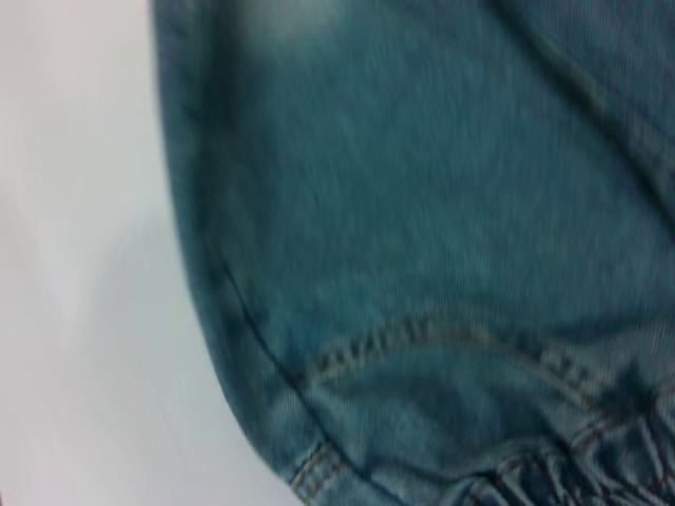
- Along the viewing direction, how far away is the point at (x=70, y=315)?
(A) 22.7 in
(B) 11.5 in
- B
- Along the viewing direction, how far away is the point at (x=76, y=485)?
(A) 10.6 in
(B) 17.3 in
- A
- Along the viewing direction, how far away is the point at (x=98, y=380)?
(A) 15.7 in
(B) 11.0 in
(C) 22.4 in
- B
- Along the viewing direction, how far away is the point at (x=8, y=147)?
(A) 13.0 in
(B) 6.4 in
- A
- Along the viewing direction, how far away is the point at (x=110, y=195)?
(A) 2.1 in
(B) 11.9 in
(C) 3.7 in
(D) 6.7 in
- B
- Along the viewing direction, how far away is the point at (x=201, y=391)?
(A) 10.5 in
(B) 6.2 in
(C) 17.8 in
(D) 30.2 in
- A
